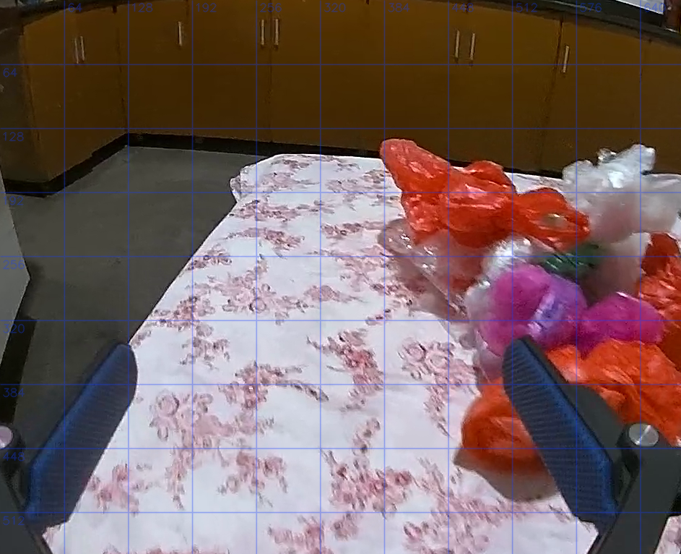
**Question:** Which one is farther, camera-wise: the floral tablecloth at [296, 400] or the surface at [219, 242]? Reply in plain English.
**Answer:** The surface at [219, 242] sits farther back.

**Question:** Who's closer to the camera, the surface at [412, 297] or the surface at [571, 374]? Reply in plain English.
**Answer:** Closer: the surface at [571, 374]

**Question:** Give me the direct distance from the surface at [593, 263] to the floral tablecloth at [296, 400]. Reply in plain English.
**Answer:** Around 22.3 centimeters, point to point.

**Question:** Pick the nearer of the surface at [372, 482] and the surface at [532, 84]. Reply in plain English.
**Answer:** Going with the surface at [372, 482].

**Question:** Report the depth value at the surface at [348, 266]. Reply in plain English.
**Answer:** The depth is 36.3 centimeters.

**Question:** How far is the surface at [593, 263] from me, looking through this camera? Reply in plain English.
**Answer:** The camera is 28.3 centimeters from the surface at [593, 263].

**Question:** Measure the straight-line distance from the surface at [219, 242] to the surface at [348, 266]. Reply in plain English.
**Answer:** approx 11.8 centimeters

